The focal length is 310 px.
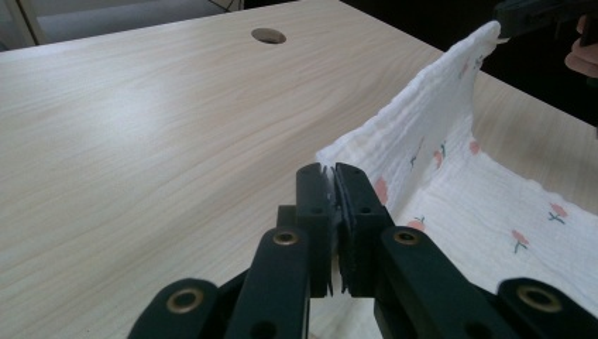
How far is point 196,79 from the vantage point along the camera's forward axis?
1.069 feet

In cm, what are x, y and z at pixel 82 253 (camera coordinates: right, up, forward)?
(-13.0, -5.0, 18.3)

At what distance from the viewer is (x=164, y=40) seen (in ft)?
1.211

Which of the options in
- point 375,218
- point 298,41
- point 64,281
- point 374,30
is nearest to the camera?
point 375,218

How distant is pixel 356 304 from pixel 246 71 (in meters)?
0.276

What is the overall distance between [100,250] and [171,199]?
0.053 m

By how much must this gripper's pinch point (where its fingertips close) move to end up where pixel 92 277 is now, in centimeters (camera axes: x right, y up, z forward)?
(-12.8, -5.4, 6.1)

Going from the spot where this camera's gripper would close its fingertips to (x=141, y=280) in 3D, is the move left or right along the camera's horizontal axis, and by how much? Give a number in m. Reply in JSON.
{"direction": "left", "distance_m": 0.102}

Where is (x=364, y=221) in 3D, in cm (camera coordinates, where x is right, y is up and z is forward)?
(1.6, -1.3, 7.6)

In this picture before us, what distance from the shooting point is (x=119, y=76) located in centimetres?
30.5

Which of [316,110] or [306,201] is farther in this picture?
[316,110]

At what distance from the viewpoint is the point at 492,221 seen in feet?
0.868

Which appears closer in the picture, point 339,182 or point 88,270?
point 339,182

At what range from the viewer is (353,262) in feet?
0.252

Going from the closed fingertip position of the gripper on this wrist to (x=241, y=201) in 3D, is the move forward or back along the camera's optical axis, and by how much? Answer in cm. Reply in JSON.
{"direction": "forward", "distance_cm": 11.7}

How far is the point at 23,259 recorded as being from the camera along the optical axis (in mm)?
174

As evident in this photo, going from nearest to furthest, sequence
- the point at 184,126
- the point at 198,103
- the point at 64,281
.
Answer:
the point at 64,281
the point at 184,126
the point at 198,103

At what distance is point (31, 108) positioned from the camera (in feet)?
0.831

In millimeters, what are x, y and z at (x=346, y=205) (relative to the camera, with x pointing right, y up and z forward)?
(13, -10, 85)

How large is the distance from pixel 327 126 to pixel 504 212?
0.182 metres

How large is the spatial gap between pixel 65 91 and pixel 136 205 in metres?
0.152

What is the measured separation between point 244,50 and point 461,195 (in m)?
0.302

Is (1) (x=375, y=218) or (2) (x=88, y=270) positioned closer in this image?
(1) (x=375, y=218)

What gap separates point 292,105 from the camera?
0.329 meters

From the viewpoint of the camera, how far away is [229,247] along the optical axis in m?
0.204

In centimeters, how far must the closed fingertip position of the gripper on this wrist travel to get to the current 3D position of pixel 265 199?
12.9

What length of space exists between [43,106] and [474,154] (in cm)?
41.4
